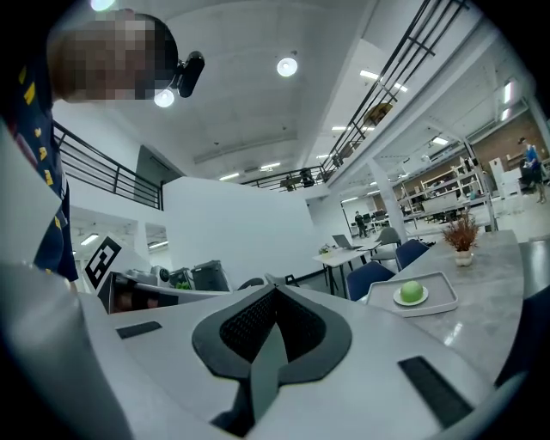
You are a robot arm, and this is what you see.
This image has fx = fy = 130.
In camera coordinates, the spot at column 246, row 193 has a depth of 3.04 meters.
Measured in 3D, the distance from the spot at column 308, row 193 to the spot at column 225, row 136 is 4.13 meters.
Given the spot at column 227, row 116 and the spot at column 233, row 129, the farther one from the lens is the spot at column 233, row 129.
